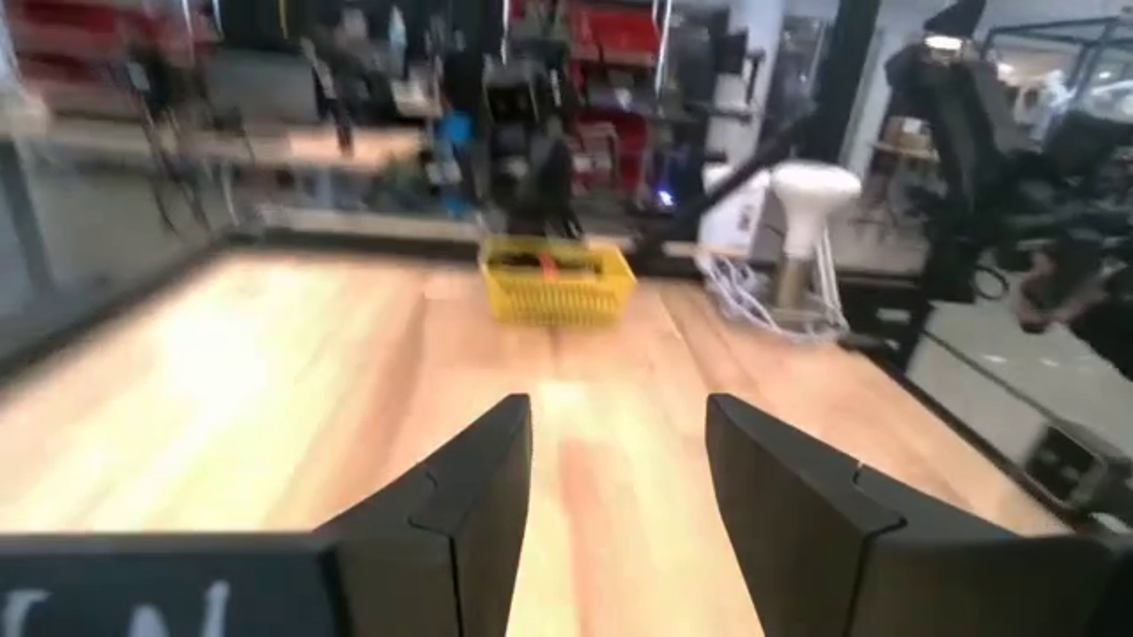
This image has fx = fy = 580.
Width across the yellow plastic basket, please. 14.7 centimeters
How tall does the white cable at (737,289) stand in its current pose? 4.0 centimeters
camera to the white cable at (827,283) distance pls 69.3 centimeters
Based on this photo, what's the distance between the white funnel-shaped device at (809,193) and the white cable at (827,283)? 14.3 centimeters
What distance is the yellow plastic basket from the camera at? 57.4 centimeters
